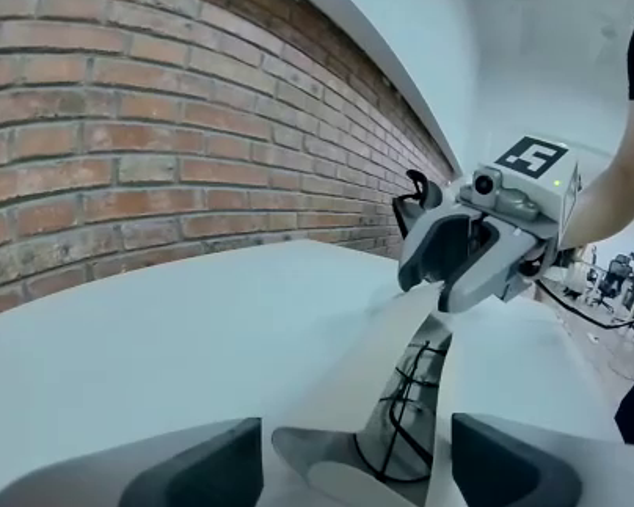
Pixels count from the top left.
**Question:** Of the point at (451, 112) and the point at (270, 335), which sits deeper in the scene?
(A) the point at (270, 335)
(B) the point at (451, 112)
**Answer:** B

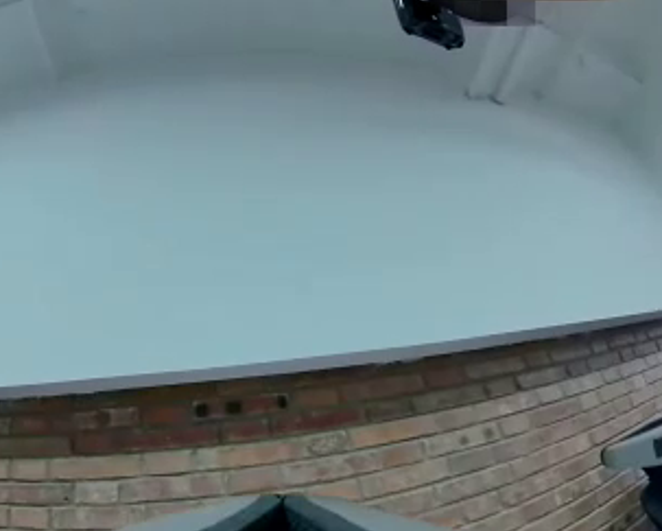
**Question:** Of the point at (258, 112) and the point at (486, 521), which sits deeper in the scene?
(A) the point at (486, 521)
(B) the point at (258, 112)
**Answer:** B

